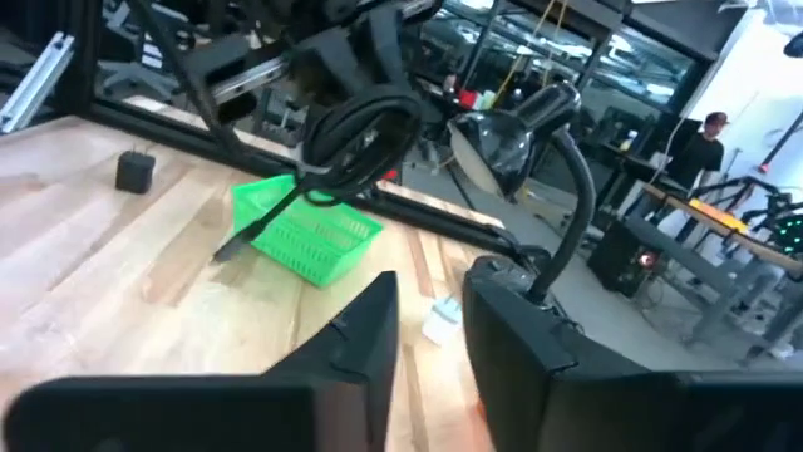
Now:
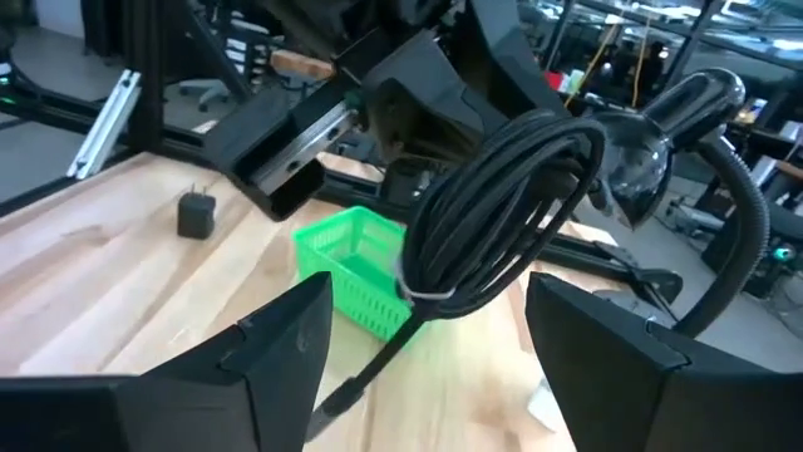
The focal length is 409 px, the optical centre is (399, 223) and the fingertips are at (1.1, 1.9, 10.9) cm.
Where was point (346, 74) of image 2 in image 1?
[286, 40]
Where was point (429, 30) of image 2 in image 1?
[343, 28]
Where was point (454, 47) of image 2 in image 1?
[357, 42]
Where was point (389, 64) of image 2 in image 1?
[314, 40]
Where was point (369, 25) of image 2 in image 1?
[306, 15]
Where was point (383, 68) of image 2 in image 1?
[310, 41]
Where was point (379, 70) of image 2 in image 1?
[307, 42]
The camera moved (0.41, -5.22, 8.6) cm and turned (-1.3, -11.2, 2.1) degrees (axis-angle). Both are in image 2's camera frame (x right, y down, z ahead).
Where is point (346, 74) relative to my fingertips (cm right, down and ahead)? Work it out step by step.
Same point in image 1: (286, 40)
Lens distortion: small
Corrected for the turn = (286, 40) rotated by (1.3, 11.2, -2.1) degrees = (361, 38)
Disparity in y = 38 − 74 = -36 px
Pixels from centre = 38 − 223 = -185 px
Depth = (focal length × move down − pixels from centre × move ahead) ÷ disparity = (409 × (-5.22) − (-185) × 8.6) ÷ (-36) = (-2134.98 − (-1591)) ÷ (-36) = -543.98 ÷ (-36) = 15.1 cm
Right of the camera = (x − centre x) × depth ÷ focal length = (346 − 399) × 15.1 ÷ 409 = -2.0 cm
Down from the camera = (y − centre y) × depth ÷ focal length = (74 − 223) × 15.1 ÷ 409 = -5.5 cm
Offset = (right, down, depth) − fingertips = (-2.0, -5.5, 15.1) − (1.1, 1.9, 10.9) = (-3.1, -7.4, 4.2) cm
If I closed now, would that point be between the fingertips? no
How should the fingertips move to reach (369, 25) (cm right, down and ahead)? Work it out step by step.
Same point in image 1: (306, 15)
Lens distortion: small, but the shift is too small to rely on once the turn is undone
Estimated depth ≈ 13.9 cm
Right of the camera = (x − centre x) × depth ÷ focal length = (369 − 399) × 13.9 ÷ 409 = -1.0 cm
Down from the camera = (y − centre y) × depth ÷ focal length = (25 − 223) × 13.9 ÷ 409 = -6.7 cm
Offset = (right, down, depth) − fingertips = (-1.0, -6.7, 13.9) − (1.1, 1.9, 10.9) = (-2.1, -8.6, 3.0) cm
If I closed now, would that point be between the fingertips? no
